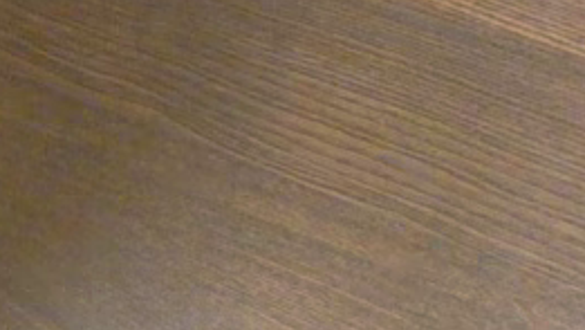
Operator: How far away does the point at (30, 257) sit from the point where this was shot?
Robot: approx. 41.2 centimeters
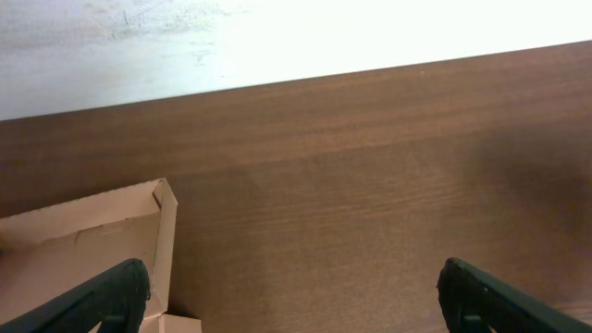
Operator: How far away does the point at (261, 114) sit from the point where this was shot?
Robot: approx. 47.0 centimeters
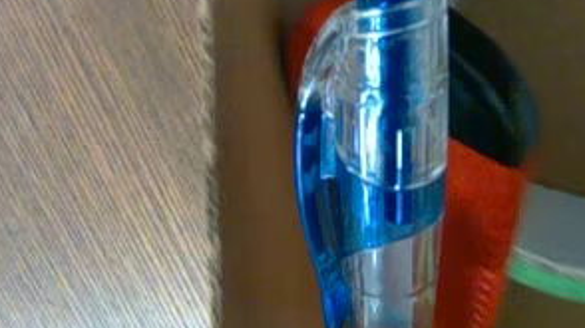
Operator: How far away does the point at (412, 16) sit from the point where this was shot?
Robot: approx. 6.4 centimeters
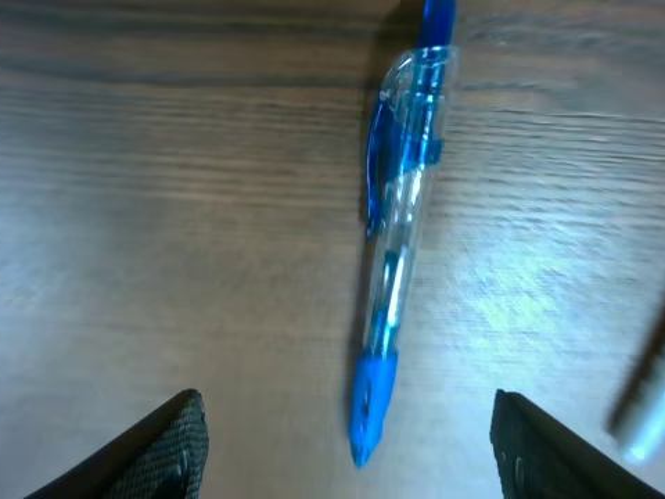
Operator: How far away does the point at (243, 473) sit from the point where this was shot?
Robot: approx. 17.3 centimeters
